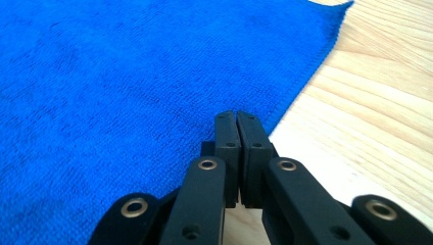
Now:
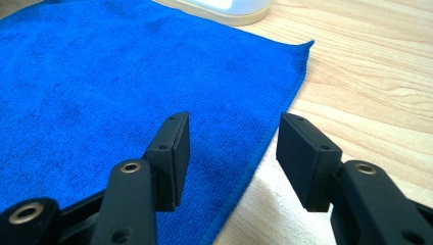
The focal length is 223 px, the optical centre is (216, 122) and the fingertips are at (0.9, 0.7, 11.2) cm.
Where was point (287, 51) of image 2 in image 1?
[318, 12]
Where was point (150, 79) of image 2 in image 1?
[158, 28]
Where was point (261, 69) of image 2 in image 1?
[285, 31]
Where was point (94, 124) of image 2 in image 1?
[92, 72]
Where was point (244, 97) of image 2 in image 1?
[262, 60]
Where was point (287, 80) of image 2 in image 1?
[313, 46]
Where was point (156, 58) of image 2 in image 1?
[167, 6]
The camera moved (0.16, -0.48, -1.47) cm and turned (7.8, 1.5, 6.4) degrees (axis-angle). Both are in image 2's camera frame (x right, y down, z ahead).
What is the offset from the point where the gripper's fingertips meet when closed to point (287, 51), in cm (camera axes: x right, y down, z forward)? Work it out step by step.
In image 1: (318, 12)
Lens distortion: small, but the point shifts too little to triangulate reliably
Depth by eye ≈ 18.5 cm
Right of the camera = (x − centre x) × depth ÷ focal length = (287 − 216) × 18.5 ÷ 223 = 5.9 cm
Down from the camera = (y − centre y) × depth ÷ focal length = (51 − 122) × 18.5 ÷ 223 = -5.9 cm
From the fingertips = (right, down, depth) − fingertips = (5.9, -5.9, 18.5) − (0.9, 0.7, 11.2) = (5.0, -6.6, 7.3) cm
Would closing now pinch that exact spot? no
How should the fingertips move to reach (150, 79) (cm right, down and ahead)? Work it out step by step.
In image 1: (158, 28)
Lens distortion: small
Without the rotation = (158, 28) rotated by (-7.8, -1.5, -6.4) degrees = (146, 68)
Parallax in y = 68 − 79 = -11 px
Pixels from centre = 68 − 122 = -54 px
Depth = (focal length × move down − pixels from centre × move ahead) ÷ parallax = (223 × (-0.48) − (-54) × (-1.47)) ÷ (-11) = (-107.04 − 79.38) ÷ (-11) = -186.42 ÷ (-11) = 16.9 cm
Right of the camera = (x − centre x) × depth ÷ focal length = (150 − 216) × 16.9 ÷ 223 = -5.0 cm
Down from the camera = (y − centre y) × depth ÷ focal length = (79 − 122) × 16.9 ÷ 223 = -3.3 cm
From the fingertips = (right, down, depth) − fingertips = (-5.0, -3.3, 16.9) − (0.9, 0.7, 11.2) = (-5.9, -4.0, 5.7) cm
Would closing now pinch that exact spot? no
